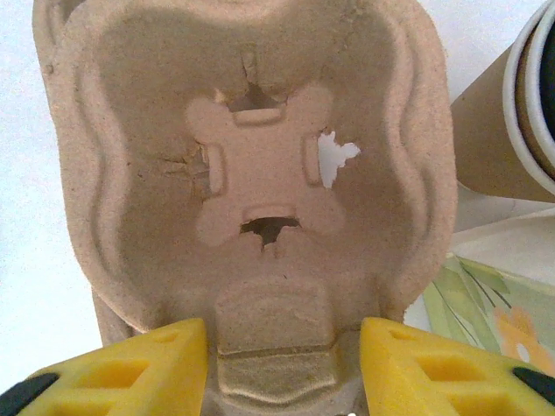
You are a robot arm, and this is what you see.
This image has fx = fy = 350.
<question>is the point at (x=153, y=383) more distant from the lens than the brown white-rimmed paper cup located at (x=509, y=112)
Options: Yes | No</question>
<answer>No</answer>
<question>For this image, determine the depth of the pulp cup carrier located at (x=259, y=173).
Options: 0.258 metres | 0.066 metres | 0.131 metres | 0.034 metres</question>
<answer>0.131 metres</answer>
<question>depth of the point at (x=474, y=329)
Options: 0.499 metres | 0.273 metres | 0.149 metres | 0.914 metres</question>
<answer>0.149 metres</answer>
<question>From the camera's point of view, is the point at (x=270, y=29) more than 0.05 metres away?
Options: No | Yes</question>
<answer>Yes</answer>
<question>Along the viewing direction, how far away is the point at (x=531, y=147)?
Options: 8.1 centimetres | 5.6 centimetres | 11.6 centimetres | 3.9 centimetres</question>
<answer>11.6 centimetres</answer>
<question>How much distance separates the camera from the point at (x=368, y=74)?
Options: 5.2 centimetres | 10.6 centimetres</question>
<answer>10.6 centimetres</answer>
